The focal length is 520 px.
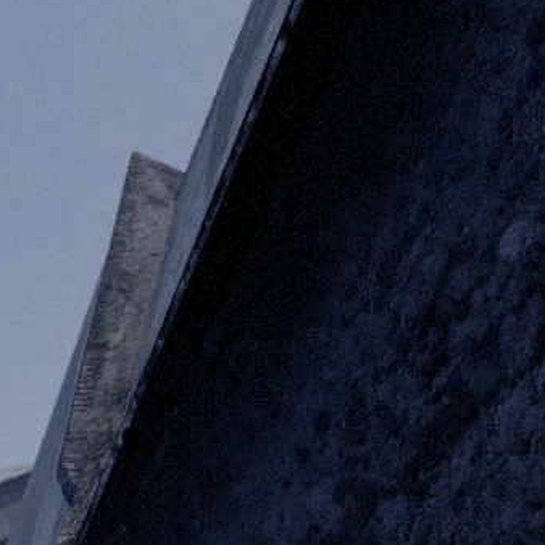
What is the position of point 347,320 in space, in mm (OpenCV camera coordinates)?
(419, 245, 2843)

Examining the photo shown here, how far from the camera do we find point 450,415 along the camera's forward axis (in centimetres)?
252

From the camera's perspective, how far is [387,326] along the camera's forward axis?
268cm

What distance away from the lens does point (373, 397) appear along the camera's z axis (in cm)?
281

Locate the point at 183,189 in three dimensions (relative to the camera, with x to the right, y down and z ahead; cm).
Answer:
(-144, -142, 870)

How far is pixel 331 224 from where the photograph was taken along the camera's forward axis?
2.82 meters

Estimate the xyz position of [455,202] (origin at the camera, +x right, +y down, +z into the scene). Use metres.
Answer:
(0.87, -0.33, 2.33)

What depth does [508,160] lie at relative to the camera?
6.99 ft

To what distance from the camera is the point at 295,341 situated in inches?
122

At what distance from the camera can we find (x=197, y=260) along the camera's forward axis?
8.80 feet

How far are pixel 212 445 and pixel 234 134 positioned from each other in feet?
7.77

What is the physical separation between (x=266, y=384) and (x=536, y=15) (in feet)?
8.19

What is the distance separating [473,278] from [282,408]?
57.9 inches

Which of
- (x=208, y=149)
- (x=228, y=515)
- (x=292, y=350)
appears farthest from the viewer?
(x=208, y=149)

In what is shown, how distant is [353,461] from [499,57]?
222cm

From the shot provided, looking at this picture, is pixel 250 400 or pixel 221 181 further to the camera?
pixel 250 400

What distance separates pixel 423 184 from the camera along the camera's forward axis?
7.94 feet

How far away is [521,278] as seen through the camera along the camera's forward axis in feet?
7.17

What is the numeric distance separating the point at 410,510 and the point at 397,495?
3.5 inches

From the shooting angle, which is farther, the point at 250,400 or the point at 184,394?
the point at 184,394

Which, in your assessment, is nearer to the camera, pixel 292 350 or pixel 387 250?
pixel 387 250

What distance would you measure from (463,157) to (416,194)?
0.30 metres

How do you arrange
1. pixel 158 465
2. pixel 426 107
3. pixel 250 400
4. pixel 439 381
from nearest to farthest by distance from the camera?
1. pixel 426 107
2. pixel 439 381
3. pixel 250 400
4. pixel 158 465
